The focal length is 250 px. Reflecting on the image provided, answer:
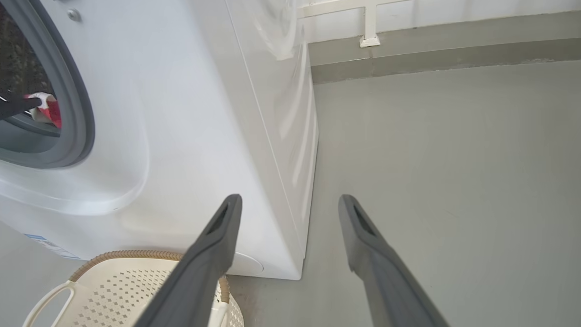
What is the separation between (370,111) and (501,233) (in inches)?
18.11

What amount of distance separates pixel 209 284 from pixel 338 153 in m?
0.622

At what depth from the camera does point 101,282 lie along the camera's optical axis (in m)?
0.404

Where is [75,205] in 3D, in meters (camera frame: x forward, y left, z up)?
(0.357, 0.331, -0.065)

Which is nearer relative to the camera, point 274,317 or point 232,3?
point 232,3

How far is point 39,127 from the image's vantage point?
343 millimetres

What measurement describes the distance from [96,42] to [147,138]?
8.2cm

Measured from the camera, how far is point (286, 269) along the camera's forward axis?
1.284ft

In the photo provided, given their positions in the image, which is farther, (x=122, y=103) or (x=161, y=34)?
(x=122, y=103)

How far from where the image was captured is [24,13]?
6.34 inches

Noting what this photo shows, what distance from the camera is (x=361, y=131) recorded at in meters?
0.719

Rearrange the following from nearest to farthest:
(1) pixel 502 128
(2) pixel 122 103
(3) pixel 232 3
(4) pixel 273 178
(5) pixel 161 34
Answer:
(5) pixel 161 34, (3) pixel 232 3, (2) pixel 122 103, (4) pixel 273 178, (1) pixel 502 128

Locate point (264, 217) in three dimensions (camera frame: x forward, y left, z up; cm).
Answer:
(28.5, 3.1, -6.4)

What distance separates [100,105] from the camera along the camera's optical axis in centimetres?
22.0

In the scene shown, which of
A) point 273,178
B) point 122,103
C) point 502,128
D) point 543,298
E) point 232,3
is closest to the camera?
point 232,3

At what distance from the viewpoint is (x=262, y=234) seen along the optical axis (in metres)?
0.316

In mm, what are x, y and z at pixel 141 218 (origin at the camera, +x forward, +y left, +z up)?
(334, 209, -78)

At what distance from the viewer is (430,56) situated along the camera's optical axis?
33.26 inches

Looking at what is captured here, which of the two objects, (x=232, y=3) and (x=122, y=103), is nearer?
(x=232, y=3)

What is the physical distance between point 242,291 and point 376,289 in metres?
0.445

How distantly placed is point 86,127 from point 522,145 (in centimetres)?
82.9

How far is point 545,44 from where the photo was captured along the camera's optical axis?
30.98 inches

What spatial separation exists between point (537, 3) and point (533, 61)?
11.01 inches
